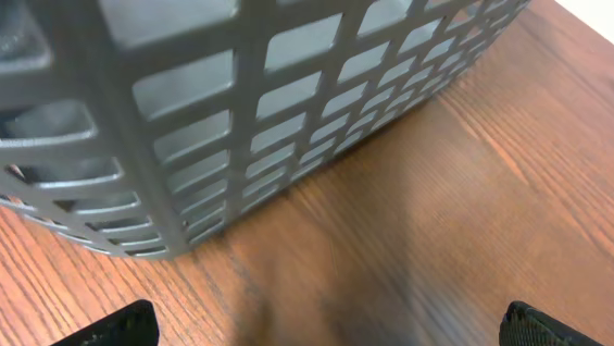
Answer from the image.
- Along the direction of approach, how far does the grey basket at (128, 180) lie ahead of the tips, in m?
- 0.021 m.
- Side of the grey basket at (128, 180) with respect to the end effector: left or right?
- Left.
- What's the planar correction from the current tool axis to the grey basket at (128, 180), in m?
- Left: 0.057 m and up: 0.032 m.
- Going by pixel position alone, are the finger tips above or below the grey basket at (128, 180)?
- Below.
